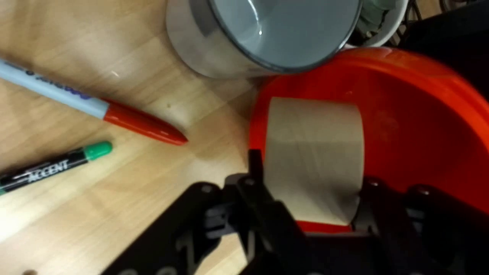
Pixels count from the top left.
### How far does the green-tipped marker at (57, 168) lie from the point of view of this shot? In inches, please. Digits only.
6.3

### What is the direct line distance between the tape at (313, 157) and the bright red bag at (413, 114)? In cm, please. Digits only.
9.5

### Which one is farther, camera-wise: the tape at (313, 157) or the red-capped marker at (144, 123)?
red-capped marker

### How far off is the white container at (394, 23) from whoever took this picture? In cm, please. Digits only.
20.2

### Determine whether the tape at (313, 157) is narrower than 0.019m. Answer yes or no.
No.

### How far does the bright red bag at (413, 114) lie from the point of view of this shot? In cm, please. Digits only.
17.7

